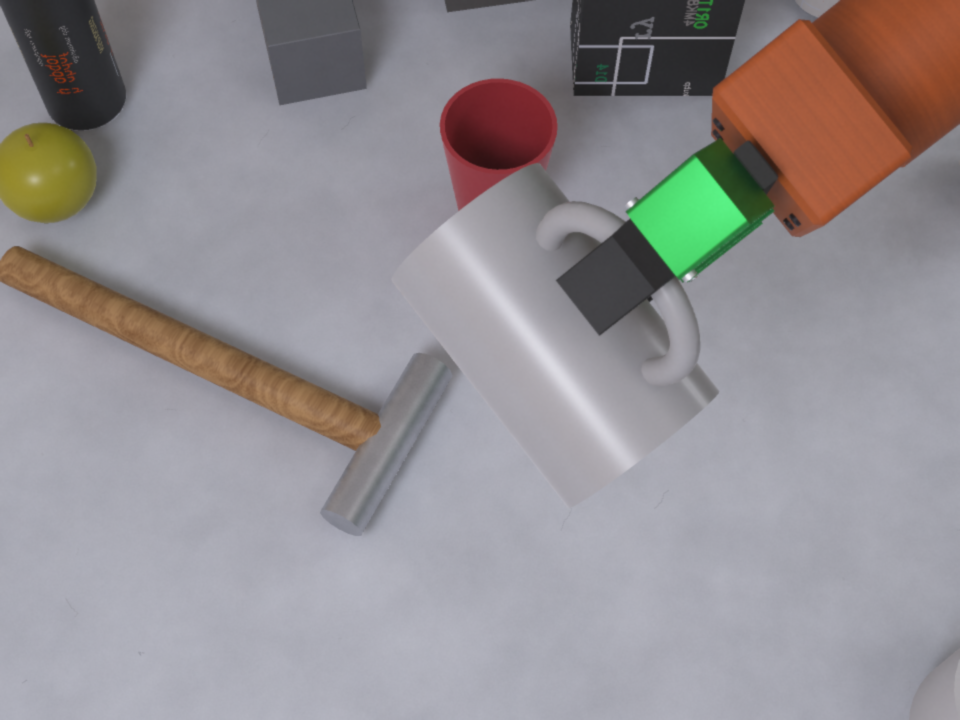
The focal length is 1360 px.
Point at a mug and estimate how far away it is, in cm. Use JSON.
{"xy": [544, 340], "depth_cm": 45.2}
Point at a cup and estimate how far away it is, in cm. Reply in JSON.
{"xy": [494, 134], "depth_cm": 84.4}
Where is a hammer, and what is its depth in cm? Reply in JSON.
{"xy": [256, 381], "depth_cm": 78.5}
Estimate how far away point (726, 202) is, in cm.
38.7
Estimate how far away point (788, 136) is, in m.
0.404
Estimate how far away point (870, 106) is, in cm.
40.0
